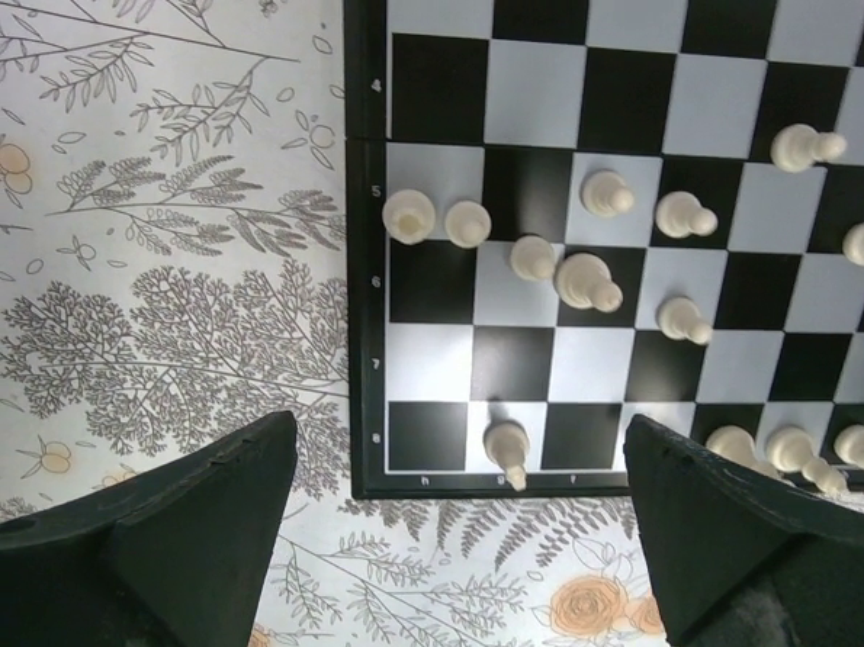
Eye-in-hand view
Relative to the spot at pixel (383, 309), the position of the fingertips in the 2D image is lower.
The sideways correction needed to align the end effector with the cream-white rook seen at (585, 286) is 43 mm right.
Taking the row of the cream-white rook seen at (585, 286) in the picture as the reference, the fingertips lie below it.
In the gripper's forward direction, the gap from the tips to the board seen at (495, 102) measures 103 mm.
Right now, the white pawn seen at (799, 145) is 155 mm from the gripper tips.
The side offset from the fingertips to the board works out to 12 mm right.
